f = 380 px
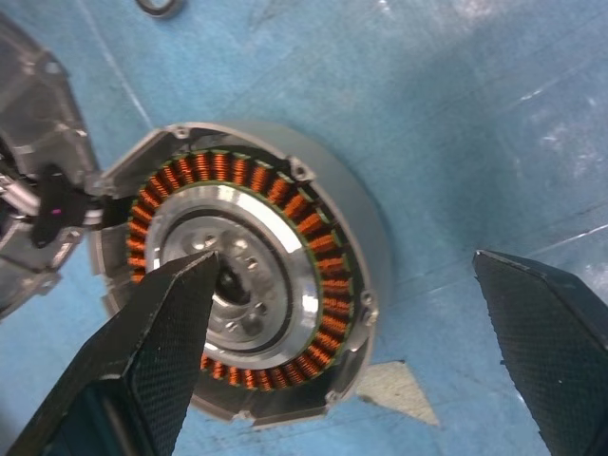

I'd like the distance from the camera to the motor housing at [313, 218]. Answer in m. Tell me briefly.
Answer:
Close to 0.096 metres.
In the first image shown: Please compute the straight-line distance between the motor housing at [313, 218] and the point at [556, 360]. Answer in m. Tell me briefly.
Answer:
My estimate is 0.059 metres.
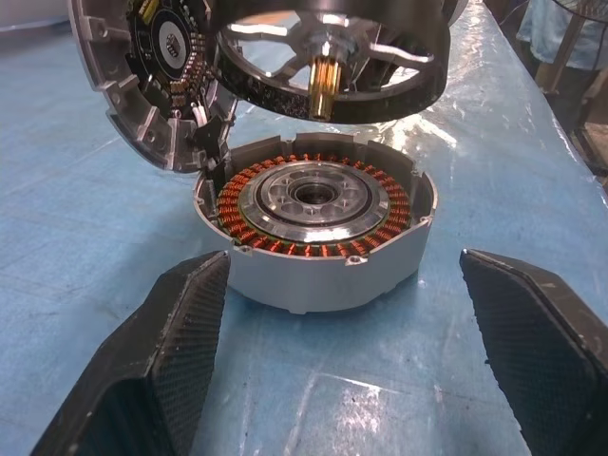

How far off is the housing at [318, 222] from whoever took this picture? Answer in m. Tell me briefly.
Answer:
The housing at [318, 222] sits about 0.137 metres away.
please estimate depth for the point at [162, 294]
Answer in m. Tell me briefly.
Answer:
The camera is 0.074 metres from the point at [162, 294].
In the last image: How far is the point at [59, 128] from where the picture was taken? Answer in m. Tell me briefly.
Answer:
Roughly 0.264 metres from the viewpoint.
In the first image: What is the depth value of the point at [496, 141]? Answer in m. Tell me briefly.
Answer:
Roughly 0.097 metres.
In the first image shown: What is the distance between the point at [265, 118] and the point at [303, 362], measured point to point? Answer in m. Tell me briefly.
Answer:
Close to 0.077 metres.
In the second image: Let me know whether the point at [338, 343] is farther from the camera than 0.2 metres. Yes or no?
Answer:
No.
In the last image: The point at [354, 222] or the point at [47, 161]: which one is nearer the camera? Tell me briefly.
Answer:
I'd say the point at [354, 222].
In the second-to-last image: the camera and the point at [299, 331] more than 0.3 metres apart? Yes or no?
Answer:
No.
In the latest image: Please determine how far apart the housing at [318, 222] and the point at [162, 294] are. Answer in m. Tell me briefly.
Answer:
I'd say 0.073 metres.
